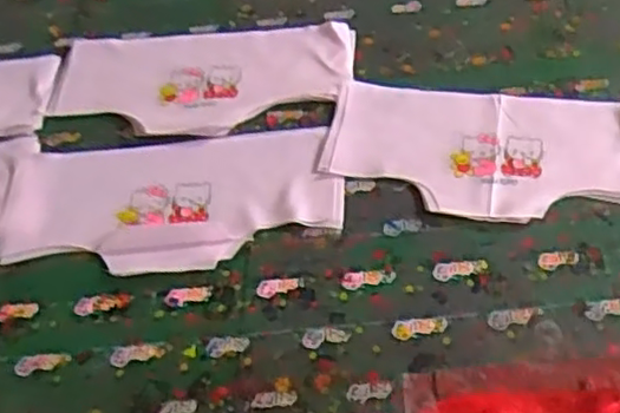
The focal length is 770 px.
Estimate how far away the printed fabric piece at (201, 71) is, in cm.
80.7
